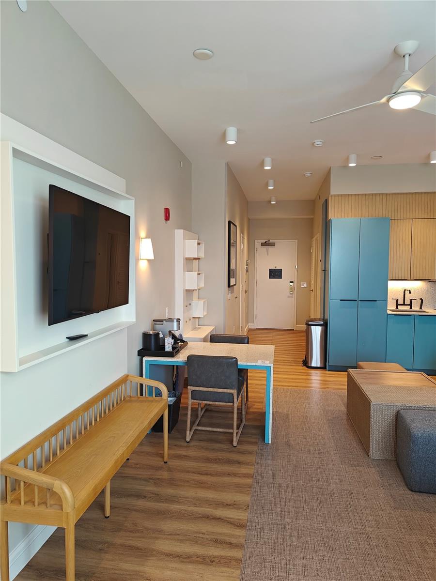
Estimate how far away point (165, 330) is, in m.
4.306
